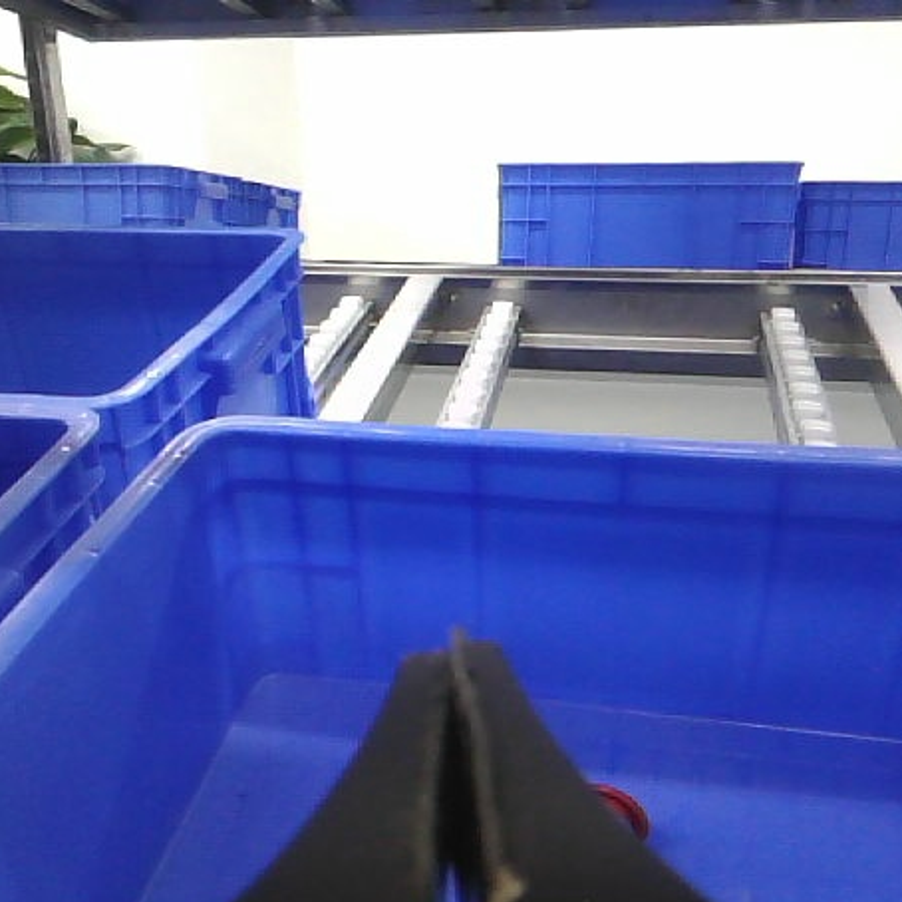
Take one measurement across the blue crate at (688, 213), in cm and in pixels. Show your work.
True span ≈ 41.9 cm
Opposite edges: (501, 216), (795, 216)
Span in pixels = 795 - 501 = 294 px
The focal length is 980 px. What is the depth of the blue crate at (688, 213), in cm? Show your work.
Depth = focal length · true span / span in pixels = 980 · 41.9 / 294 = 139.7 cm
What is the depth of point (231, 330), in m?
0.642
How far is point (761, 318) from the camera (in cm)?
107.1
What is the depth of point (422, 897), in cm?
6.8
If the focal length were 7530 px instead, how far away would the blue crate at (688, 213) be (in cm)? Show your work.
Depth = focal length · true span / span in pixels = 7530 · 41.9 / 294 = 1073.2 cm
